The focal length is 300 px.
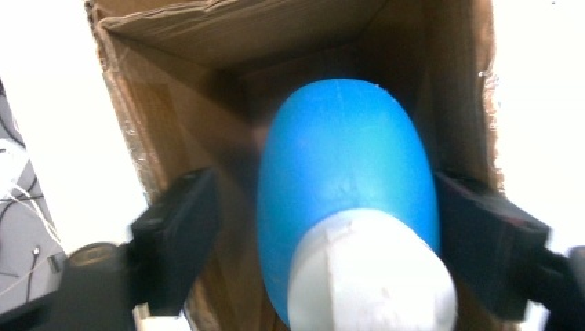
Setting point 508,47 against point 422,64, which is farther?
point 508,47

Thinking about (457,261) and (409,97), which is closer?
(457,261)

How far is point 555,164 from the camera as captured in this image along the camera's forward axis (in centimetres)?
26.2

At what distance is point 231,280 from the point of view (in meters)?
0.12

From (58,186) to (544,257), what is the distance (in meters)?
0.36

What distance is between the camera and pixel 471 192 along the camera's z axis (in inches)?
2.96

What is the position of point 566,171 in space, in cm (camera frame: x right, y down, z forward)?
(24.2, 0.5, 26.3)

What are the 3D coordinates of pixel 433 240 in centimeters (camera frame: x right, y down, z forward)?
(3.9, 2.0, 8.2)

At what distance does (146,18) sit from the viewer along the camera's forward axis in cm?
7.4

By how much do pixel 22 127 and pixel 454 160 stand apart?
1.173 feet

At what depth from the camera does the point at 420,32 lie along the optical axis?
0.353 feet

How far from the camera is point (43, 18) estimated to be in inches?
10.12

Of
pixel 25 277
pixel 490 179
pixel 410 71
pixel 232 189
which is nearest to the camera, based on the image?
pixel 490 179

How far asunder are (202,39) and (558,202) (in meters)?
0.33

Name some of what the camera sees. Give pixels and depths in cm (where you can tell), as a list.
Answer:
- white cap [373, 276]
- blue bottle [345, 166]: 7.8 cm
- open-topped cardboard box [171, 104]: 10.5 cm

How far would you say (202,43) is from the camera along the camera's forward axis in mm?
109

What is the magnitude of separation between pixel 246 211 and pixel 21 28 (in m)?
0.27

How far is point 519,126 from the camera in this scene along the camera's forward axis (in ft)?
0.76
